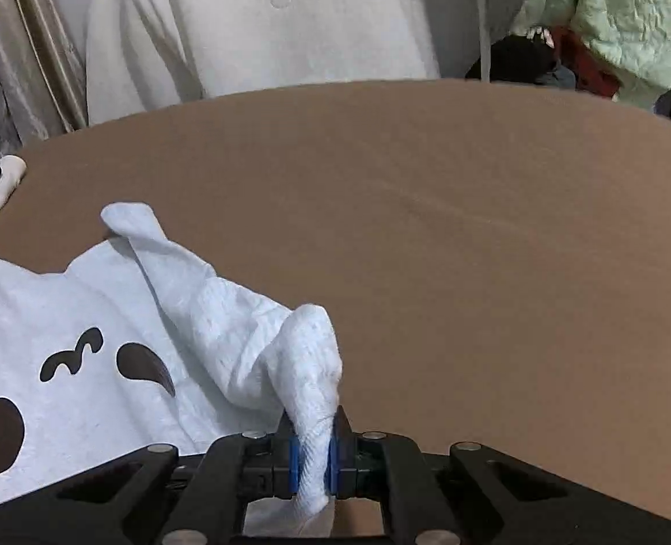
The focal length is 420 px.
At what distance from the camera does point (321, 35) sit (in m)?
0.75

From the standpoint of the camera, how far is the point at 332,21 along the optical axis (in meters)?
0.74

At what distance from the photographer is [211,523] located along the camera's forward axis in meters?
0.06

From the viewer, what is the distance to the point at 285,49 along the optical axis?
766 mm

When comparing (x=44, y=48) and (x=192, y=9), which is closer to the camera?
(x=192, y=9)

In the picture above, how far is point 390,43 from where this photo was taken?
2.486 ft

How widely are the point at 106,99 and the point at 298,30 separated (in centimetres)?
53.5

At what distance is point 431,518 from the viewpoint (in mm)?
59

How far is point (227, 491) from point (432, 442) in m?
0.15

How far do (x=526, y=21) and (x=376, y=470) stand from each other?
3.526ft

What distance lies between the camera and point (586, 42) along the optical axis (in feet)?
2.59

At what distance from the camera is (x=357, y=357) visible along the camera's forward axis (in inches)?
9.13

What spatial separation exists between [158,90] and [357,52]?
455mm

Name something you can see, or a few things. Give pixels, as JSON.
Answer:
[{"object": "grey T-shirt", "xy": [46, 358]}]

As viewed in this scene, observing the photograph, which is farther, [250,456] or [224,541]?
[250,456]

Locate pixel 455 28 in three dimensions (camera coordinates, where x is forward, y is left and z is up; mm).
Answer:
(873, -288, 581)

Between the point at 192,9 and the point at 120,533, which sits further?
the point at 192,9

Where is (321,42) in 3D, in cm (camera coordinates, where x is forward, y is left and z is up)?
(76.0, 2.1, 45.4)
